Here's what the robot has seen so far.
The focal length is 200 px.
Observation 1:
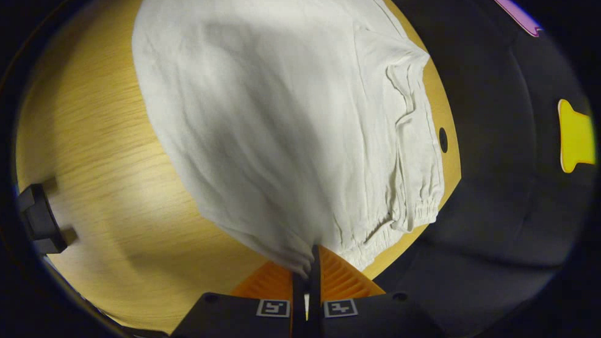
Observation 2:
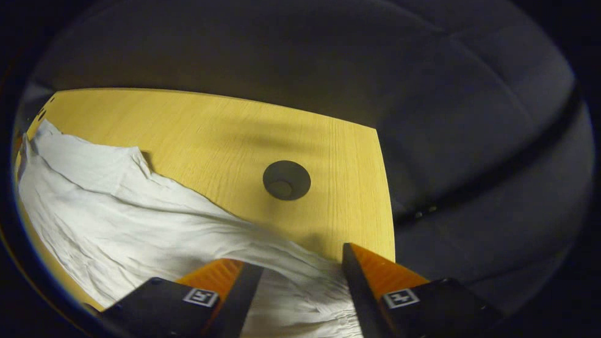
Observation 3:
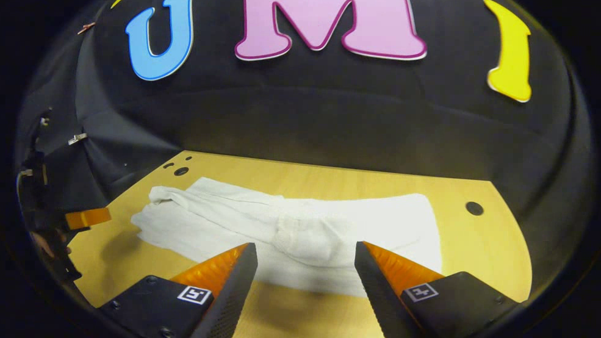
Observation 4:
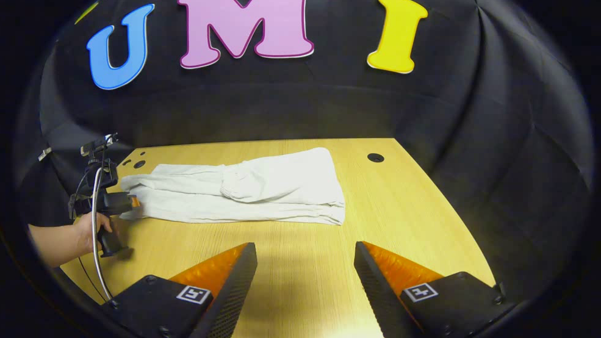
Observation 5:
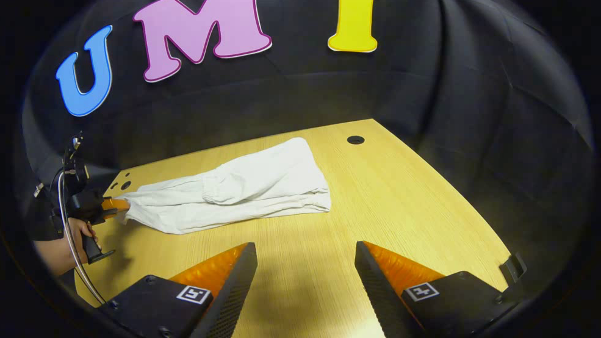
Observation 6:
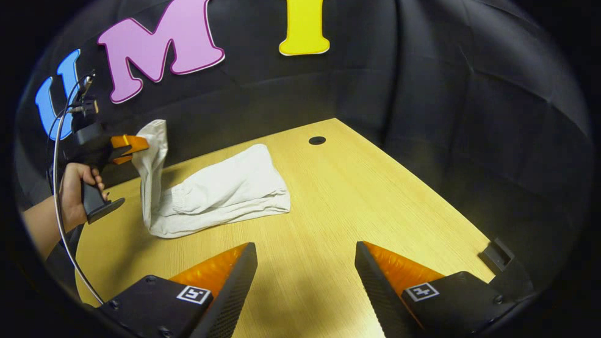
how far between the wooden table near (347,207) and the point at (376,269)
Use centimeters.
28.5 centimeters
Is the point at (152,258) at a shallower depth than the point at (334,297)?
nope
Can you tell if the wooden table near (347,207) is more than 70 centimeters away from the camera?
nope
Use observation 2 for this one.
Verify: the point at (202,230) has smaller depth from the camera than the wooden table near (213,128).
yep
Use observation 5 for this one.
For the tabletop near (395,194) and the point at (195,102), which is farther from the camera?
the point at (195,102)
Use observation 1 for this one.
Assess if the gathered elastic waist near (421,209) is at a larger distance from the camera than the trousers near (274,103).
yep
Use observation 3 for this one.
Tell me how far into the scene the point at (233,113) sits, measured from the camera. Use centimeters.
49.0 centimeters
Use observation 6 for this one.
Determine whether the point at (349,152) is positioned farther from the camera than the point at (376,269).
yep
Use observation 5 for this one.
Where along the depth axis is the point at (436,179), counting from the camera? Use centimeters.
39.8 centimeters
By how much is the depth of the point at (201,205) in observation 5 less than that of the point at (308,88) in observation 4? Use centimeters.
11.3 centimeters
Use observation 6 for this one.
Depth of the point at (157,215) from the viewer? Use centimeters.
41.6 centimeters
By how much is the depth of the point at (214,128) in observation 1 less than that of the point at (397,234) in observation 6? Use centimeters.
18.7 centimeters
